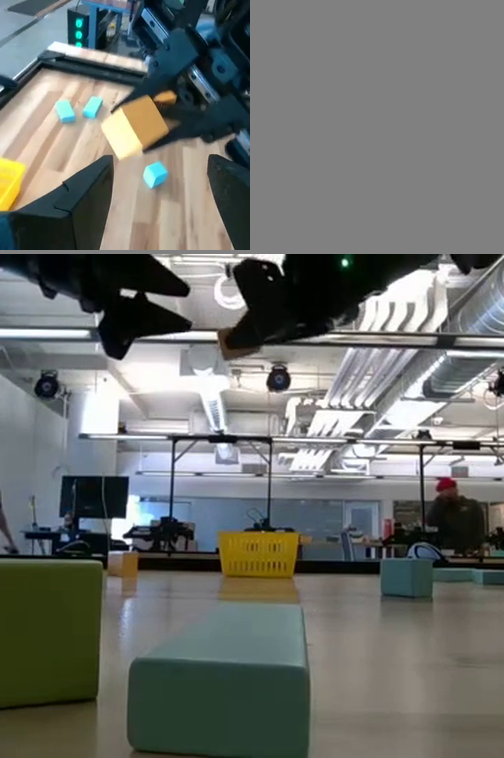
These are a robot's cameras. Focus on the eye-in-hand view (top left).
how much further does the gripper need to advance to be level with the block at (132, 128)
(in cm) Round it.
~4 centimetres

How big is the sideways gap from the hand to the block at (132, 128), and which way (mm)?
17 millimetres to the left

